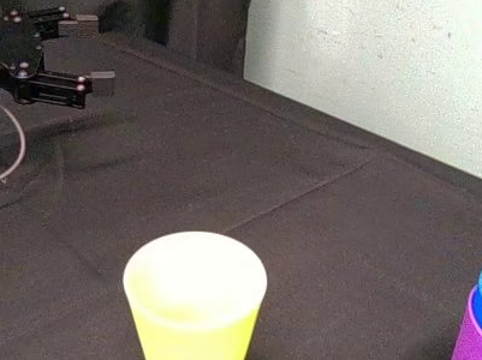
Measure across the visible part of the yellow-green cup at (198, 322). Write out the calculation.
Actual span ≈ 5.6 cm
Edges: (140, 340), (260, 304)
Span in pixels = √((260 - 140)² + (340 - 304)²) = 125 px
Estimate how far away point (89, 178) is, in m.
0.44
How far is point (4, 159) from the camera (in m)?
0.47
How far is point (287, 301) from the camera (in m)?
0.31
